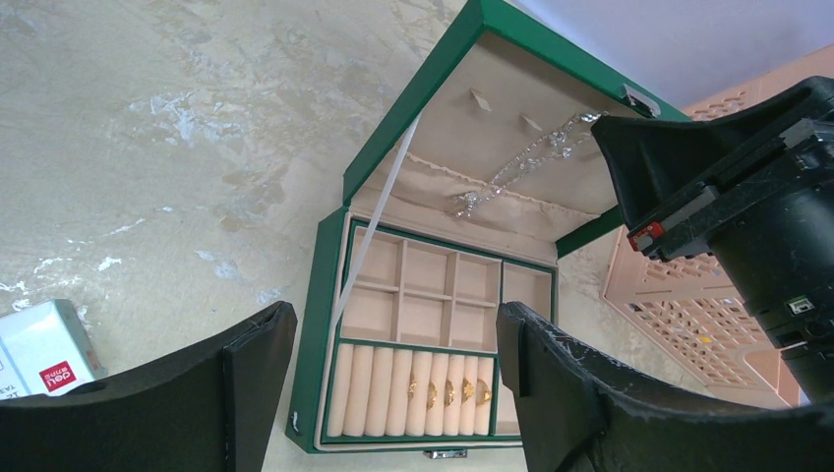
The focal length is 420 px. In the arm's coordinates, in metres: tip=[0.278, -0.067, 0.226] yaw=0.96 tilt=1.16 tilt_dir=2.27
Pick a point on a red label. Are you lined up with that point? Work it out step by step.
Red label: pixel (57, 376)
Spot straight below the gripper: (271, 334)
Error right in the picture ≈ -0.119 m
Error up in the picture ≈ -0.027 m
Picture right, in the arm's axes = (cos(yaw), sin(yaw)) = (cos(0.96), sin(0.96)) = (0.574, 0.819)
Picture up, in the arm's axes = (-sin(yaw), cos(yaw)) = (-0.819, 0.574)
Move = error right · picture right + error up · picture up = -0.119 · (0.574, 0.819) + (-0.027) · (-0.819, 0.574) = (-0.046, -0.113) m
Goal = tip + move = (0.278, -0.067) + (-0.046, -0.113) = (0.232, -0.180) m
Distance to move = √((-0.046)² + (-0.113)²) = 0.122 m
Lined up (within 0.02 m)? 0.122 ≥ 0.02, so no
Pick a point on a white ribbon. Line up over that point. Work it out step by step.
White ribbon: pixel (395, 169)
Spot straight below the gripper: (271, 334)
Error right in the picture ≈ 0.037 m
Error up in the picture ≈ 0.093 m
Picture right, in the arm's axes = (cos(yaw), sin(yaw)) = (cos(0.96), sin(0.96)) = (0.574, 0.819)
Picture up, in the arm's axes = (-sin(yaw), cos(yaw)) = (-0.819, 0.574)
Move = error right · picture right + error up · picture up = 0.037 · (0.574, 0.819) + 0.093 · (-0.819, 0.574) = (-0.055, 0.084) m
Goal = tip + move = (0.278, -0.067) + (-0.055, 0.084) = (0.223, 0.017) m
Distance to move = √((-0.055)² + 0.084²) = 0.100 m
Lined up before moving (within 0.02 m)? 0.100 ≥ 0.02, so no
